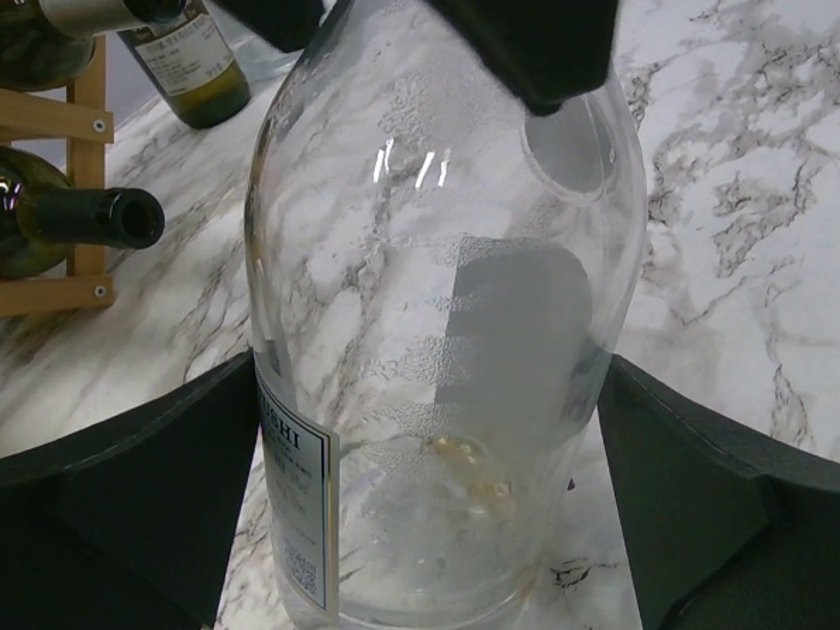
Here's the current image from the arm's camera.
<question>Is the slat at 33,114 positioned nearer to the camera than the gold-capped bottle at 186,58, or farther away from it? Answer with closer or farther.</question>
<answer>Closer.</answer>
<question>Is the wine rack at 79,119 located at a straight-line distance greater than 10 cm from the gripper's fingertips? Answer yes or no.</question>
<answer>Yes.</answer>
<question>which direction does the gold-capped bottle at 186,58 need to be dragged to reach the slat at 33,114, right or left?</question>
<answer>Left.</answer>
<question>In this image, should the gripper shift left or right to widen the gap between itself and the dark-necked bottle at 48,217?</question>
<answer>Right.</answer>
<question>With a forward move of 20 cm, do the fingertips end up short of where they'd be level with the dark-necked bottle at 48,217? Answer yes or no.</question>
<answer>No.</answer>
<question>Looking at the frame, which way is the slat at 33,114 from the dark-necked bottle at 48,217, up or down?</question>
<answer>Up.</answer>
